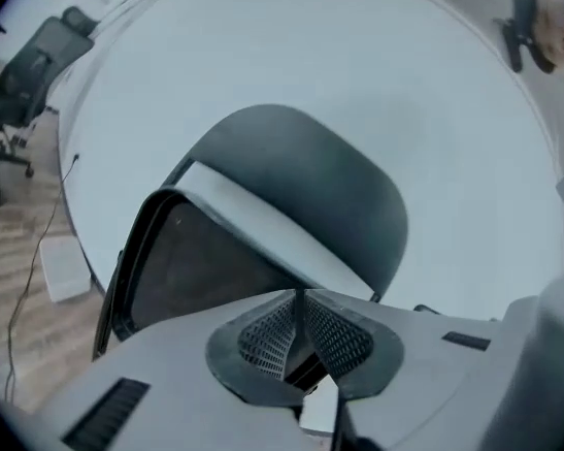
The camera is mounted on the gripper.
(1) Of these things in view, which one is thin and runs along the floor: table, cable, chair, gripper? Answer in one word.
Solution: Cable
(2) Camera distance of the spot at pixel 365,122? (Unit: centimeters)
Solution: 27.5
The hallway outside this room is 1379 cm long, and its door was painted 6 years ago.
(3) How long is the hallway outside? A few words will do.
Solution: 1379 cm
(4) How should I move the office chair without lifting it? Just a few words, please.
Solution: Push it gently by its back
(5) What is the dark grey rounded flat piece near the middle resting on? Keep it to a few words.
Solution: The white tabletop
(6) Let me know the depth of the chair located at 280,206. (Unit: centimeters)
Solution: 25.5
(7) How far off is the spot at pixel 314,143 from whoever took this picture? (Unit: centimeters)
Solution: 24.6
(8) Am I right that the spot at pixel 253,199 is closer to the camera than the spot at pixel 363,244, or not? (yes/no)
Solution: No.
